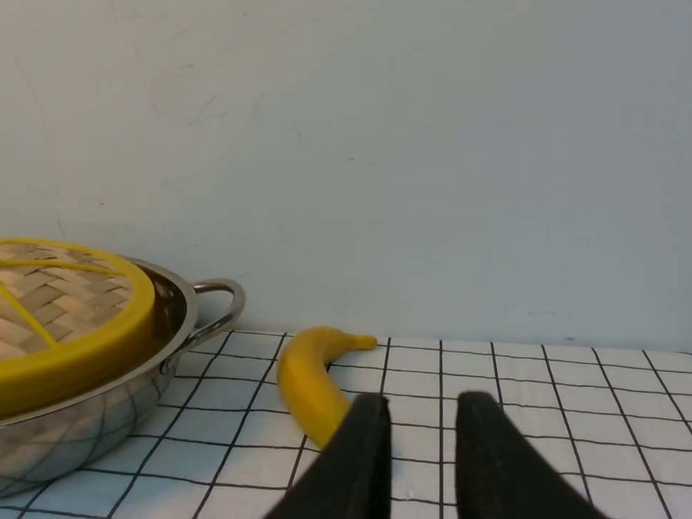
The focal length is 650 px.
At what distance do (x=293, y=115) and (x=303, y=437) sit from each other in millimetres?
255

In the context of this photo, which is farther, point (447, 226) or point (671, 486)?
point (447, 226)

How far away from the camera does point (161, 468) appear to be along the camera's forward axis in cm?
43.1

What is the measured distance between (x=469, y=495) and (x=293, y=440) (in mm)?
372

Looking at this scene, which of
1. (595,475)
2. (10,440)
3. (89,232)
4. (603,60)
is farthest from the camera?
(89,232)

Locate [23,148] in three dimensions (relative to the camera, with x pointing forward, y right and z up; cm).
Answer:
(56.8, -26.4, 9.1)

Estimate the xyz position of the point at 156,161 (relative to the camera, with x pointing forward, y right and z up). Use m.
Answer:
(0.564, -0.157, 0.081)

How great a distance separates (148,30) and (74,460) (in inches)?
12.56

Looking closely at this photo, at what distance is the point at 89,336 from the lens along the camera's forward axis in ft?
1.374

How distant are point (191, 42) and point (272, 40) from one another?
0.063 m

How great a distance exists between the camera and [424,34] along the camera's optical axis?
1.650 feet

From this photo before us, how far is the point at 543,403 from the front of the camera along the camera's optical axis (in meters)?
0.502

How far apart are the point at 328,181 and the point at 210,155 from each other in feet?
0.327

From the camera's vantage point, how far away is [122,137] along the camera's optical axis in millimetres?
559

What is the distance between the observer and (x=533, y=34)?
1.620 ft

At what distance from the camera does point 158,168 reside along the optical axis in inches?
22.29

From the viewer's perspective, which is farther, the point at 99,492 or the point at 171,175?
the point at 171,175

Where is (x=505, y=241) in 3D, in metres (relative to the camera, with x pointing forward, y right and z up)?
(0.561, 0.139, 0.016)

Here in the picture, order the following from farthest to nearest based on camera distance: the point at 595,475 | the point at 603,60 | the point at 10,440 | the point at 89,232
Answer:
the point at 89,232, the point at 603,60, the point at 595,475, the point at 10,440

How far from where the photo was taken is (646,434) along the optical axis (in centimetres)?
46.3

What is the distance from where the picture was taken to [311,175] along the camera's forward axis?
21.92 inches

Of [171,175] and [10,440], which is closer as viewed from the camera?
[10,440]

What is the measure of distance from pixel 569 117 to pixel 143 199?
1.186 feet
